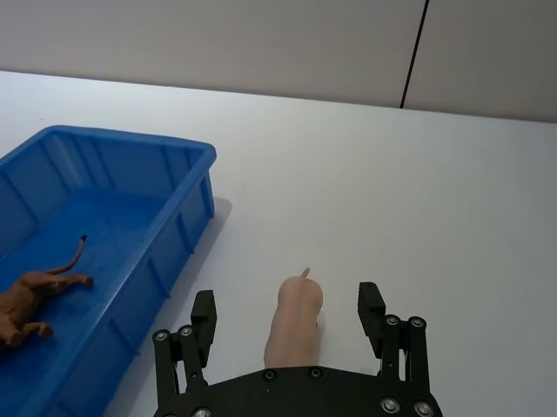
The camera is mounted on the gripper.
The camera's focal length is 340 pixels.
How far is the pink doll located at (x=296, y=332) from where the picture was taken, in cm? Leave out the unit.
20.2
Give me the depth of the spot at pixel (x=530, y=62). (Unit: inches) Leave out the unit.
16.7
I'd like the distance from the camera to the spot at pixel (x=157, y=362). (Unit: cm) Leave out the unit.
13.6
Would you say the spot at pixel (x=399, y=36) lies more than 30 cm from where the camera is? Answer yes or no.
Yes
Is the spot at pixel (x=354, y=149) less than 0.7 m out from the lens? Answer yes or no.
Yes
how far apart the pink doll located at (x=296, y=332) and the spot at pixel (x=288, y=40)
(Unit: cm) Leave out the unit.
40.9
